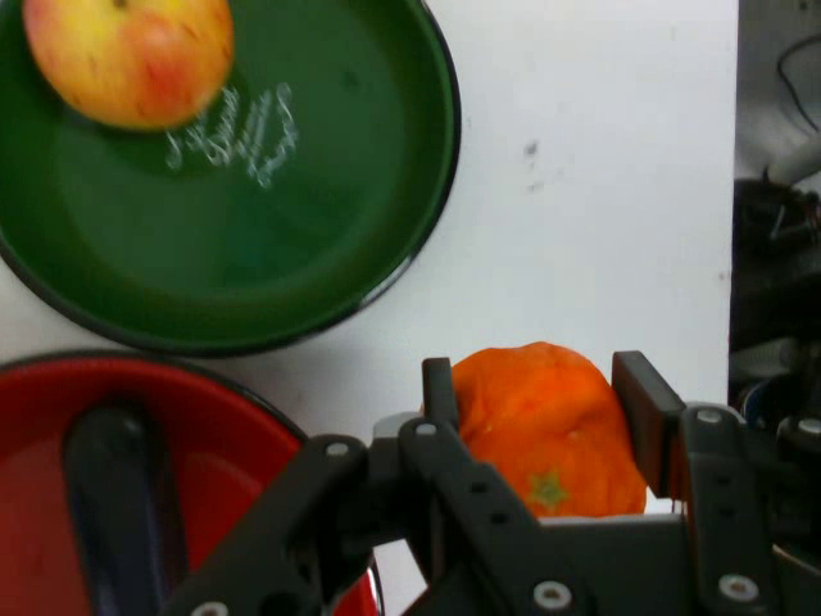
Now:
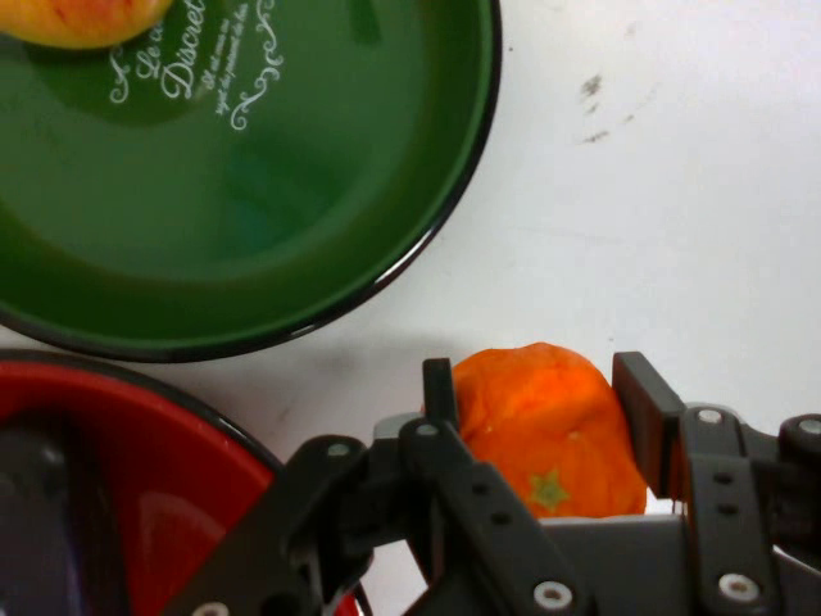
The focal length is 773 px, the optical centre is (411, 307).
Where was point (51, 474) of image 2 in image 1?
[133, 440]
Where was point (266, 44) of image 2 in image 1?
[284, 120]
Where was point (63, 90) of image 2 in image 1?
[131, 157]
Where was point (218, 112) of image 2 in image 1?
[248, 172]
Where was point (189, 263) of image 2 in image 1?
[227, 286]
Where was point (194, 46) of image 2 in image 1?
[229, 122]
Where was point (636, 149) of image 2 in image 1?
[566, 196]
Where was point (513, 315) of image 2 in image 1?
[474, 323]
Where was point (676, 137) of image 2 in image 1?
[596, 187]
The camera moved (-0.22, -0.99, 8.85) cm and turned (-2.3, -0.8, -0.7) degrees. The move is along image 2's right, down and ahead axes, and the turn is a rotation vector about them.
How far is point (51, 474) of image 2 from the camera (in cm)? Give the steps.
In image 1: (133, 440)
Lens distortion: small
Without the rotation = (133, 440) rotated by (2.3, 0.8, 0.7) degrees = (145, 404)
Parallax in x = 145 - 51 = 94 px
Pixels from centre = 145 - 411 = -266 px
Depth = (focal length * move right - pixels from centre * move ahead) / parallax = (773 * (-0.22) - (-266) * 8.85) / 94 = (-170.06 - (-2354.1)) / 94 = 2184.04 / 94 = 23.2 cm
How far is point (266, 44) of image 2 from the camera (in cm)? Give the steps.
In image 1: (284, 120)
Lens distortion: small
Without the rotation = (284, 120) rotated by (2.3, 0.8, 0.7) degrees = (296, 86)
Parallax in y = 86 - 44 = 42 px
Pixels from centre = 86 - 307 = -221 px
Depth = (focal length * move down - pixels from centre * move ahead) / parallax = (773 * (-0.99) - (-221) * 8.85) / 42 = (-765.27 - (-1955.85)) / 42 = 1190.58 / 42 = 28.3 cm
